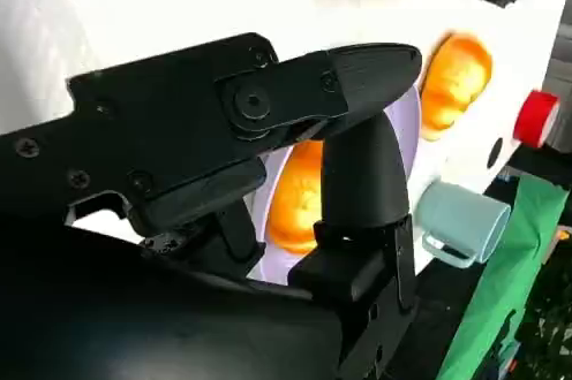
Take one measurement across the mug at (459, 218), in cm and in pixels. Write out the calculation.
Actual size ≈ 9.2 cm
Opposite edges: (443, 261), (470, 191)
Apparent size = √((470 − 443)² + (261 − 191)²) = 75 px
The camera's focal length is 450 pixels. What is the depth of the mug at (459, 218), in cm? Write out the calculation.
Distance from the camera = focal length × actual size / apparent size = 450 × 9.2 / 75 = 55.2 cm
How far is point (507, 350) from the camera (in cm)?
149.3
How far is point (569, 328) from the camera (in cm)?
438.9
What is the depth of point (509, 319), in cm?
117.3
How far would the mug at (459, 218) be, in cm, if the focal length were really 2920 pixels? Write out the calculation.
Distance from the camera = focal length × actual size / apparent size = 2920 × 9.2 / 75 = 358.2 cm
